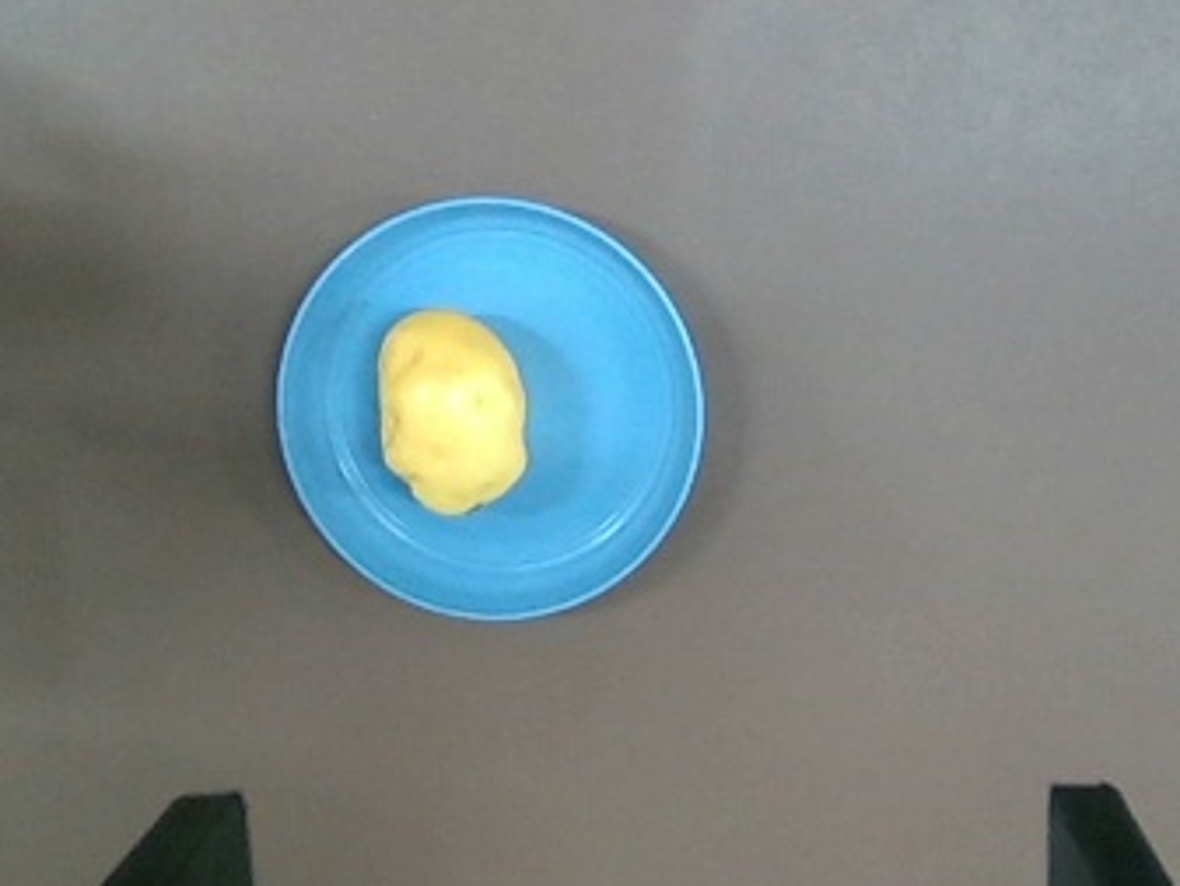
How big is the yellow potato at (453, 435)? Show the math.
Actual span ≈ 9.0 cm
Edges: (447, 309), (457, 512)
Span in pixels = √((457 - 447)² + (512 - 309)²) = 203 px
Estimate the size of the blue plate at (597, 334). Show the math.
Actual span ≈ 19.7 cm
Edges: (278, 409), (702, 409)
Span in pixels = 702 - 278 = 424 px
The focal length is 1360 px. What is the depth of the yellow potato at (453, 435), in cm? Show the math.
Distance from the camera = focal length · actual span / span in pixels = 1360 · 9.0 / 203 = 60.3 cm
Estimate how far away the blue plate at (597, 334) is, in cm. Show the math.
Distance from the camera = focal length · actual span / span in pixels = 1360 · 19.7 / 424 = 63.2 cm
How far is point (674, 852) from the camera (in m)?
0.665
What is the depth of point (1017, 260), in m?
0.626
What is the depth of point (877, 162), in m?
0.623
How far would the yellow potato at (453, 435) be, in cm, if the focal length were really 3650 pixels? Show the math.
Distance from the camera = focal length · actual span / span in pixels = 3650 · 9.0 / 203 = 161.8 cm
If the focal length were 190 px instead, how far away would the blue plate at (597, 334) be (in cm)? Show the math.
Distance from the camera = focal length · actual span / span in pixels = 190 · 19.7 / 424 = 8.8 cm
